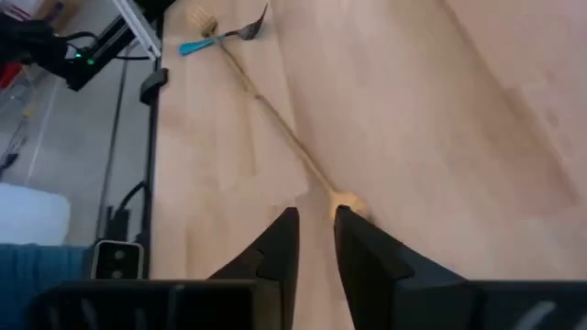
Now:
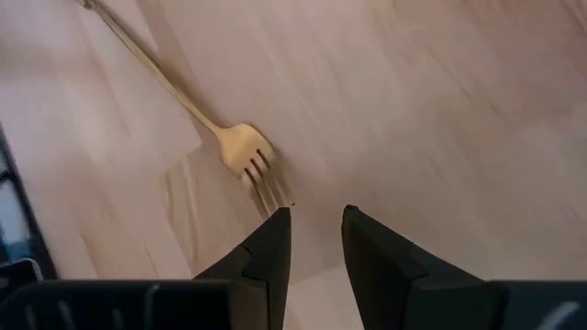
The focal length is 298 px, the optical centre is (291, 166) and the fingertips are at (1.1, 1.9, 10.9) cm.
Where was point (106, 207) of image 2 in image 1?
[217, 219]
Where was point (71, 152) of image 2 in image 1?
[204, 178]
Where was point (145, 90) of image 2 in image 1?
[278, 152]
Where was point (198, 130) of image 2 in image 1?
[309, 183]
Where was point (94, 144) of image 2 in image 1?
[226, 176]
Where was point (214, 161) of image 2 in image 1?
[315, 205]
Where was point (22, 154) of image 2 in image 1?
[163, 172]
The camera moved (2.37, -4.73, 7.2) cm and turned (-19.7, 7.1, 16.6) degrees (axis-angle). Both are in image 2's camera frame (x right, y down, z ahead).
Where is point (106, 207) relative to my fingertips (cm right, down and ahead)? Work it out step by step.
Match in image 1: (217, 219)
Lens distortion: small
Without the rotation = (217, 219) rotated by (19.7, -7.1, -16.6) degrees = (182, 142)
Parallax in x = 182 - 106 = 76 px
Pixels from centre = 182 - 291 = -109 px
Depth = (focal length × move right - pixels from centre × move ahead) / parallax = (298 × 2.37 - (-109) × 7.2) / 76 = (706.26 - (-784.8)) / 76 = 1491.06 / 76 = 19.6 cm
Right of the camera = (x - centre x) × depth / focal length = (106 - 291) × 19.6 / 298 = -12.2 cm
Down from the camera = (y - centre y) × depth / focal length = (207 - 166) × 19.6 / 298 = 2.7 cm
Offset = (right, down, depth) - fingertips = (-12.2, 2.7, 19.6) - (1.1, 1.9, 10.9) = (-13.3, 0.8, 8.7) cm
Between the fingers? no
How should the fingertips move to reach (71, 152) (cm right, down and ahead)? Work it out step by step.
Match in image 1: (204, 178)
Lens distortion: small
Without the rotation = (204, 178) rotated by (19.7, -7.1, -16.6) degrees = (151, 105)
Parallax in x = 151 - 71 = 80 px
Pixels from centre = 151 - 291 = -140 px
Depth = (focal length × move right - pixels from centre × move ahead) / parallax = (298 × 2.37 - (-140) × 7.2) / 80 = (706.26 - (-1008)) / 80 = 1714.26 / 80 = 21.4 cm
Right of the camera ≈ -16.0 cm
Down from the camera ≈ -1.0 cm
Offset = (right, down, depth) - fingertips = (-16.0, -1.0, 21.4) - (1.1, 1.9, 10.9) = (-17.1, -2.9, 10.5) cm
Between the fingers? no
